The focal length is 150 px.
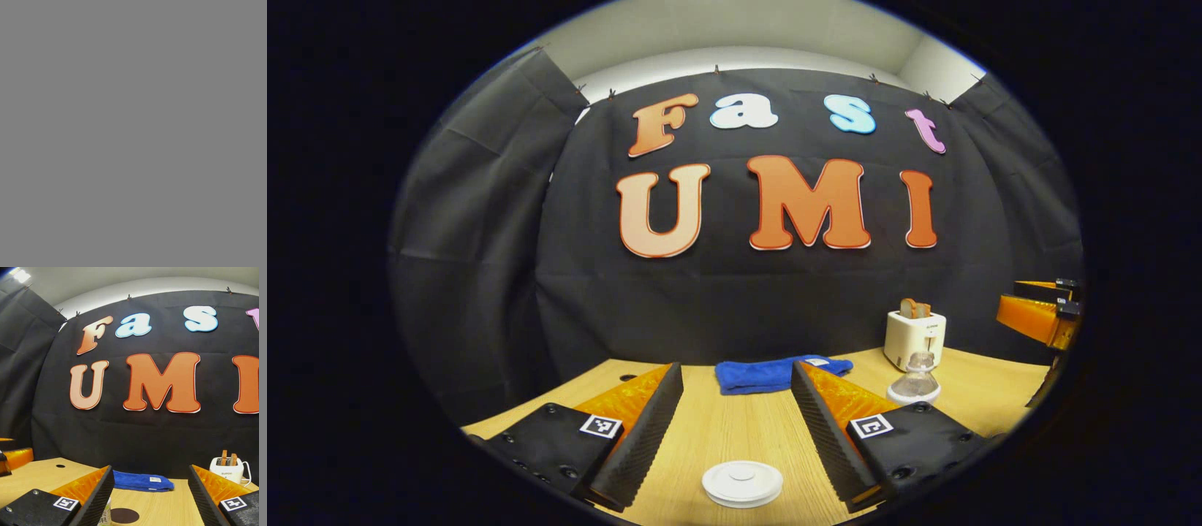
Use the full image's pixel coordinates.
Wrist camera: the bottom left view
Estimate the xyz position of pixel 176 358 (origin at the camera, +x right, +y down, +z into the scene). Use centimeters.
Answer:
(19.6, -19.0, 59.1)

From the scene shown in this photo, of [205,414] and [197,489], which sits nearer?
[197,489]

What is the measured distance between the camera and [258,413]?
400 millimetres

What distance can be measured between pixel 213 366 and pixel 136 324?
1.679ft

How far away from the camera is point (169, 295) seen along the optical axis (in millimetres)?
721

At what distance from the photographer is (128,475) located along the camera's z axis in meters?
0.56

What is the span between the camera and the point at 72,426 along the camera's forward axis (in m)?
0.79

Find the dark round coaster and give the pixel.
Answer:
(125, 515)

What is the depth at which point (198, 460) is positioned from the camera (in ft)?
1.60

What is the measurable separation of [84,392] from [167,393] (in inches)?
18.13

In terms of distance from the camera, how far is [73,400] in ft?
2.66

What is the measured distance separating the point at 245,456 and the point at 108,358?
84.4cm

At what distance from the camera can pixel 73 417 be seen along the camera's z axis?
2.604 ft

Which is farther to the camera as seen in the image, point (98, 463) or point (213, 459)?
point (98, 463)

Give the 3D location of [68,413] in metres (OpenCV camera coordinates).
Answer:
(-0.364, 0.107, 0.816)

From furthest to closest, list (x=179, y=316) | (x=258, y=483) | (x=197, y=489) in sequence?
(x=179, y=316)
(x=258, y=483)
(x=197, y=489)

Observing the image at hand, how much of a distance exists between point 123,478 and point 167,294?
1.22 m

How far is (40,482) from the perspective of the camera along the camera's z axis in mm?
426

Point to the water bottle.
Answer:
(105, 523)
